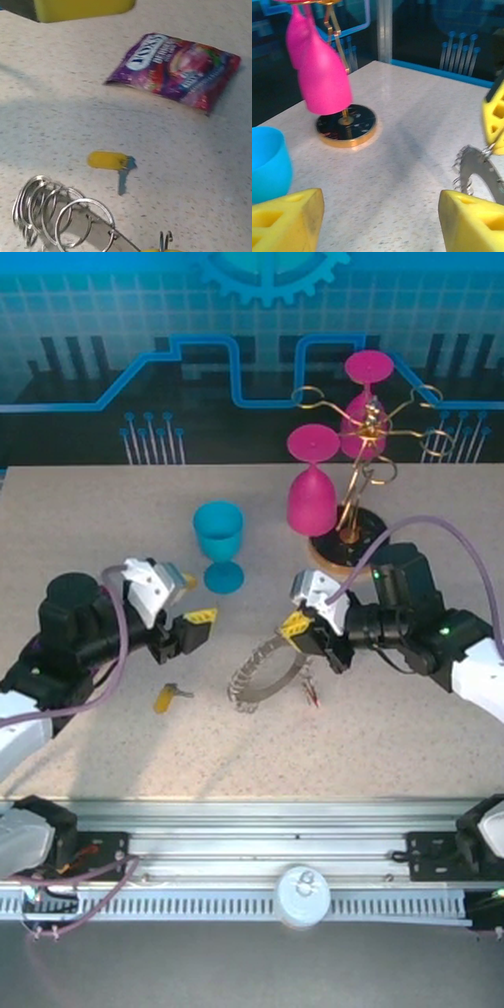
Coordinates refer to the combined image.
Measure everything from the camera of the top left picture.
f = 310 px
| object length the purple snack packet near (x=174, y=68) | 15.5 cm |
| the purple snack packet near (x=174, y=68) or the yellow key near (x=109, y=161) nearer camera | The yellow key |
